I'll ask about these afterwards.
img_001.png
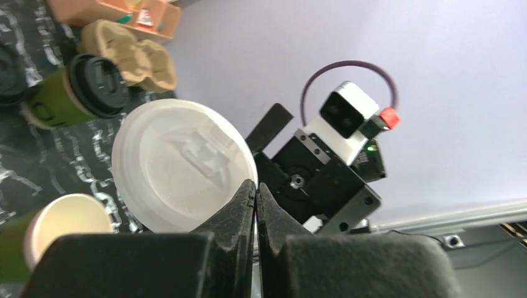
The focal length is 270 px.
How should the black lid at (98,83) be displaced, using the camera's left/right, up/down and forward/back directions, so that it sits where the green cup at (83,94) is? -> Left: 1.1 centimeters / down: 1.7 centimeters / back: 1.2 centimeters.
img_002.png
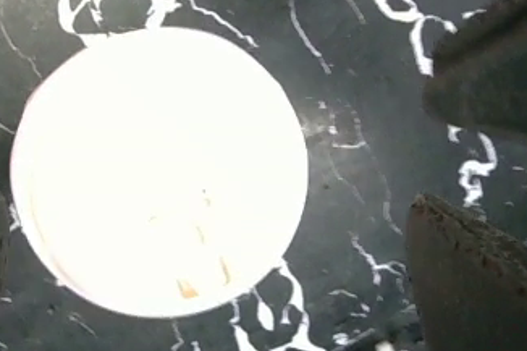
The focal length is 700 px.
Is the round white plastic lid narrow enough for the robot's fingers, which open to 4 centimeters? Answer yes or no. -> No.
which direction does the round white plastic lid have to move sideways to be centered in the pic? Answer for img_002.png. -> Right.
